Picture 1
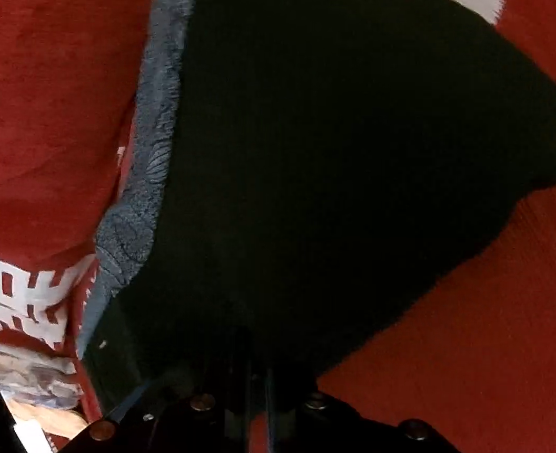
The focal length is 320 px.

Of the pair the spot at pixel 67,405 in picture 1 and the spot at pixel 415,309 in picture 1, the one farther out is the spot at pixel 67,405 in picture 1.
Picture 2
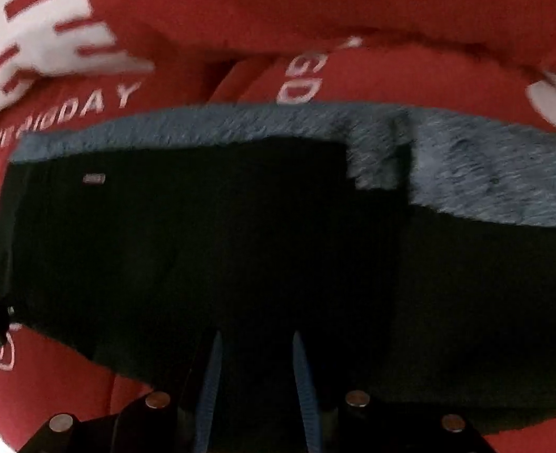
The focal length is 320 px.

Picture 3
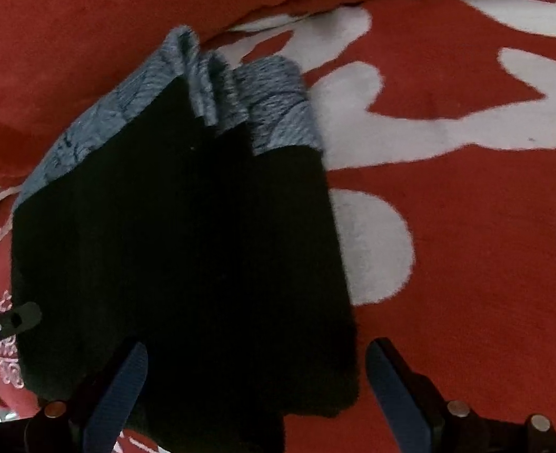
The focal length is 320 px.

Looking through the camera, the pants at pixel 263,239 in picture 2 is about 0.177m away.
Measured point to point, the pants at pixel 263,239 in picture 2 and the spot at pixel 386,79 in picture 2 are 0.153m apart.
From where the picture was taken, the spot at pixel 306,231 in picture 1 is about 0.106m away.
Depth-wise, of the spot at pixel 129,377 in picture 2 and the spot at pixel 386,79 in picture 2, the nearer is the spot at pixel 129,377 in picture 2.
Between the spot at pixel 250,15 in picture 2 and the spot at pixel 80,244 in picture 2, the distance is 0.219m.
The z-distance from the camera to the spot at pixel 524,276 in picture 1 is 0.075m.
